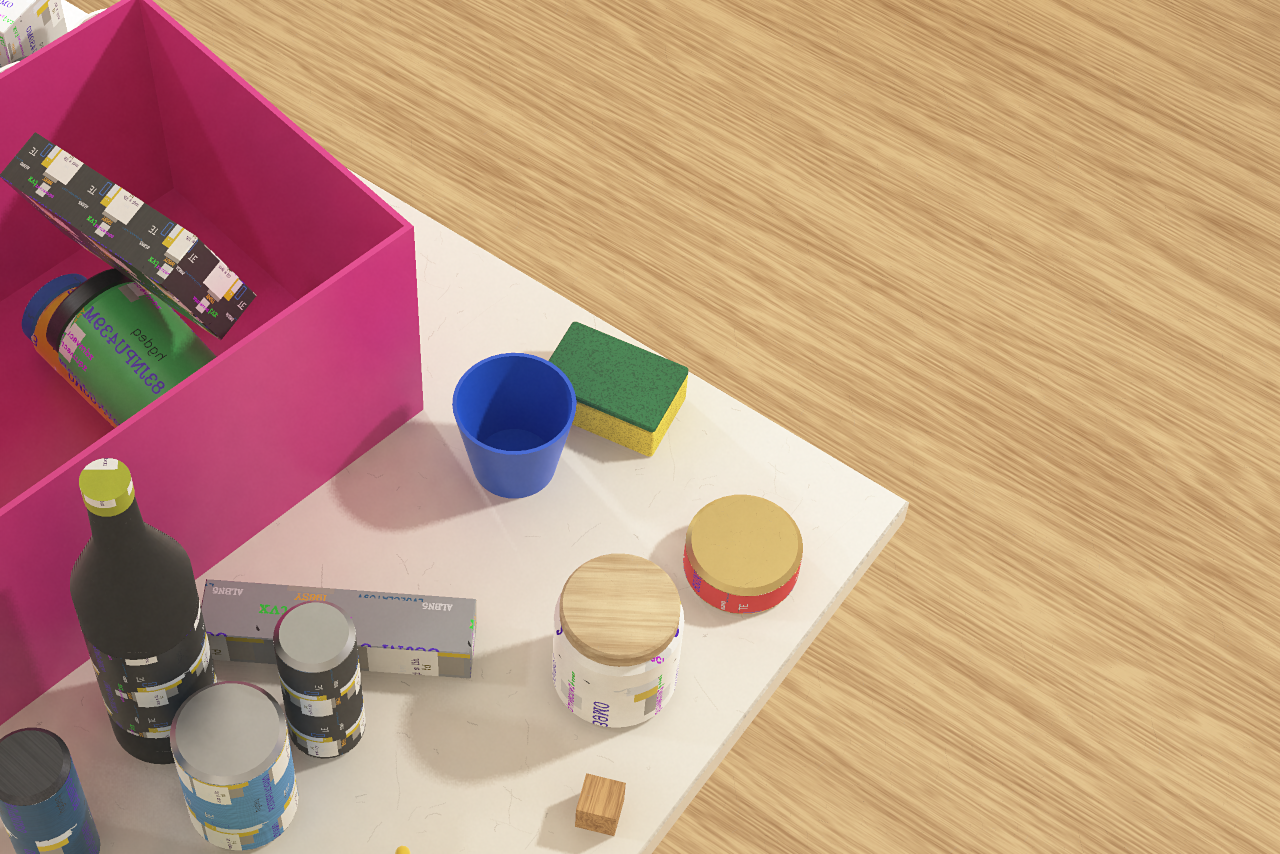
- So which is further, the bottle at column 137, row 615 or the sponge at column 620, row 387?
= sponge
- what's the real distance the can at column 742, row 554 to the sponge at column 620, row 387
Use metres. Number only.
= 0.17
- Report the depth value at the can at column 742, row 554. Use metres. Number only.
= 1.66
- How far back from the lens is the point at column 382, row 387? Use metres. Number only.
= 1.69
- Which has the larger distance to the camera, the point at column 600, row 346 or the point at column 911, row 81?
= point at column 911, row 81
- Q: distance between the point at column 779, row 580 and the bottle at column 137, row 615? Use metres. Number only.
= 0.47
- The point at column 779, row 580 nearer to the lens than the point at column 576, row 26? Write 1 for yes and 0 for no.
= 1
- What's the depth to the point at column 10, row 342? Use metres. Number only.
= 1.77
